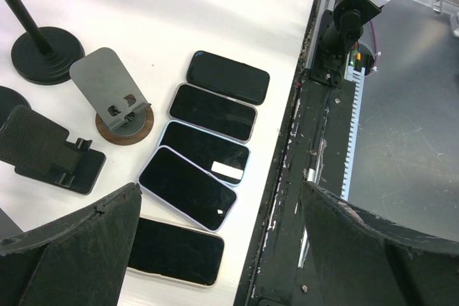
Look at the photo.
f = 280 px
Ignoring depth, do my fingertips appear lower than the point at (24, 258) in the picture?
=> No.
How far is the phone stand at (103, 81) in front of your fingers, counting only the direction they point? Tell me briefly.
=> About 9.3 inches, forward only.
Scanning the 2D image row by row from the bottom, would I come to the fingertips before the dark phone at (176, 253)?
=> No.
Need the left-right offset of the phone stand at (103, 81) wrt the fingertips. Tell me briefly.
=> 6.3 inches to the left, roughly.
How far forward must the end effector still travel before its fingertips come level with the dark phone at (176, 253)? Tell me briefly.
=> Around 2.4 inches forward.
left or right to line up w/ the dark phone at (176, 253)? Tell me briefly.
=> The dark phone at (176, 253)? left.
